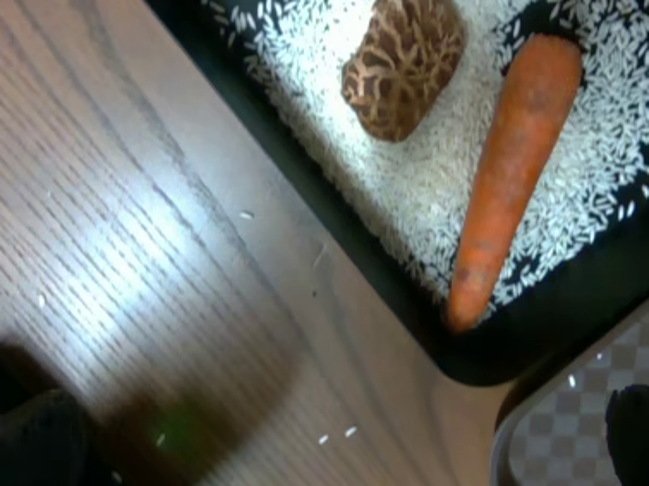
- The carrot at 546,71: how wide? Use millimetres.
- 24 millimetres
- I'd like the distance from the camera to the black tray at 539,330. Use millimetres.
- 262 millimetres
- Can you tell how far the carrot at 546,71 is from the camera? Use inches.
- 8.7 inches
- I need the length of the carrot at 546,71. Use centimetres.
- 13.5 centimetres
